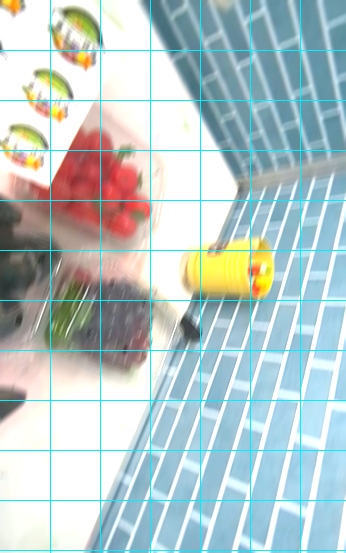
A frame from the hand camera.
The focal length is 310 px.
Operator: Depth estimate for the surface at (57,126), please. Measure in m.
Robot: 0.191
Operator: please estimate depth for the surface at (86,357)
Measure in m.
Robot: 0.411
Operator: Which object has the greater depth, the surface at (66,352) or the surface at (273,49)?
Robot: surface at (273,49)
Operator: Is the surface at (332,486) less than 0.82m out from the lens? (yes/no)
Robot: yes
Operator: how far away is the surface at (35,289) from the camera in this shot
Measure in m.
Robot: 0.363
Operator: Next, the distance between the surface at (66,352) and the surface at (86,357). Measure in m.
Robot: 0.029
